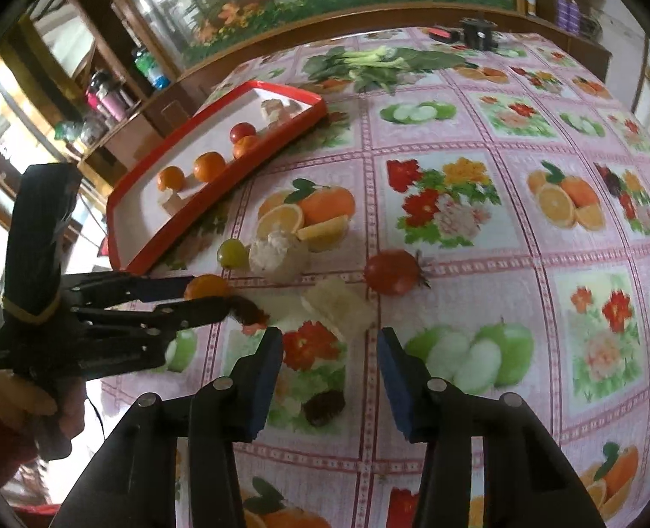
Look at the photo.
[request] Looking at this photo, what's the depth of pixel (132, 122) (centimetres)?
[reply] 96.0 centimeters
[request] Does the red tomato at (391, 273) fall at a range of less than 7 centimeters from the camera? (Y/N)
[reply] N
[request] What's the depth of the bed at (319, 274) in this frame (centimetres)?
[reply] not in frame
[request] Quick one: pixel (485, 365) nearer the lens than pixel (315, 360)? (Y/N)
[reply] Y
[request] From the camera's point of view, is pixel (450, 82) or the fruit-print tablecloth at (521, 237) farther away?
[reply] pixel (450, 82)
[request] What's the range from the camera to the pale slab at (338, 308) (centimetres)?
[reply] 14.1 centimeters
